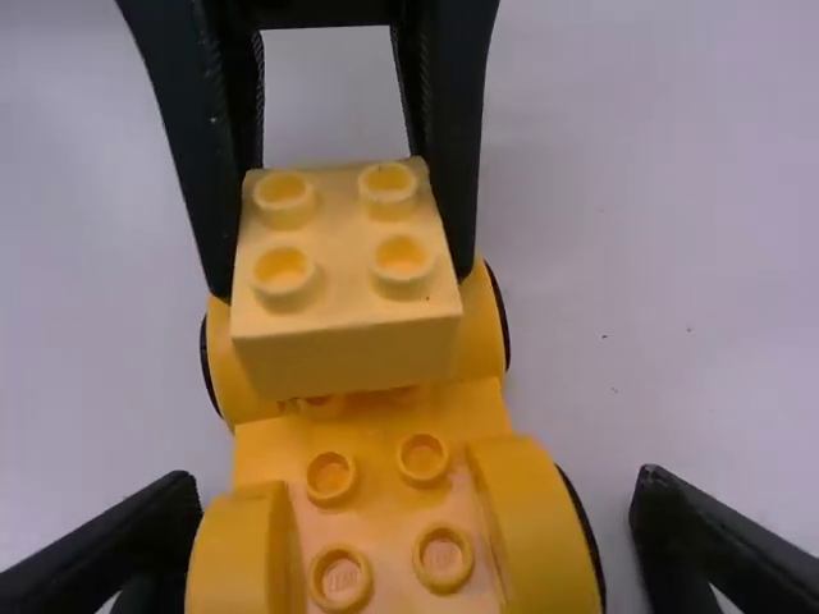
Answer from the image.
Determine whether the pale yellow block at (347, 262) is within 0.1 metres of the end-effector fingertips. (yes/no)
yes

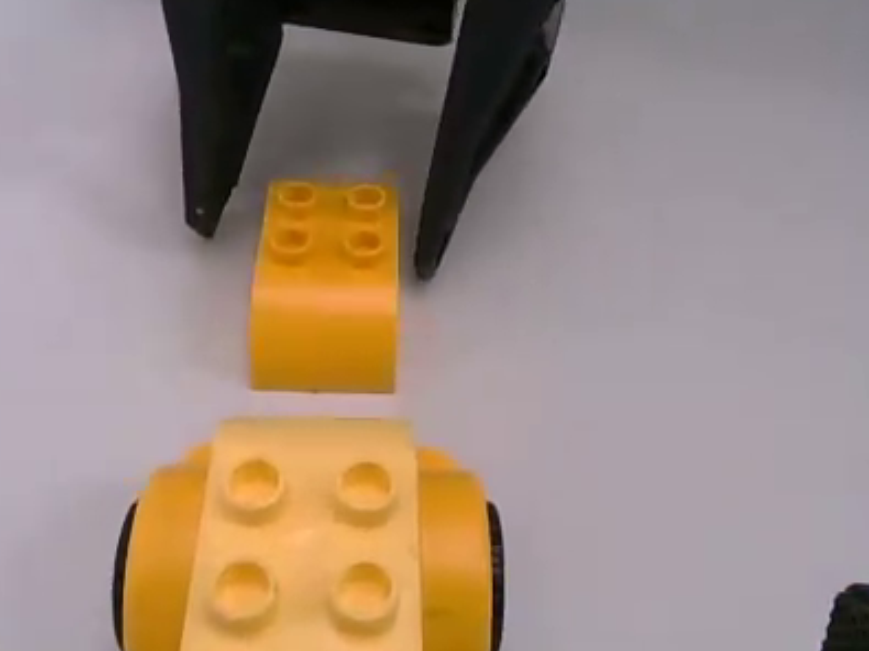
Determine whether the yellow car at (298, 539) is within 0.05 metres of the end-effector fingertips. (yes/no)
yes

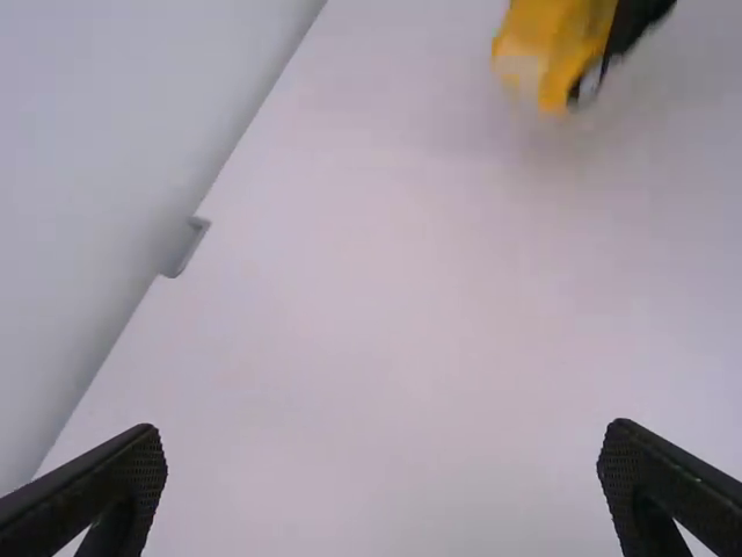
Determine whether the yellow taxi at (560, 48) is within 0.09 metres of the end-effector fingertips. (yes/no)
no

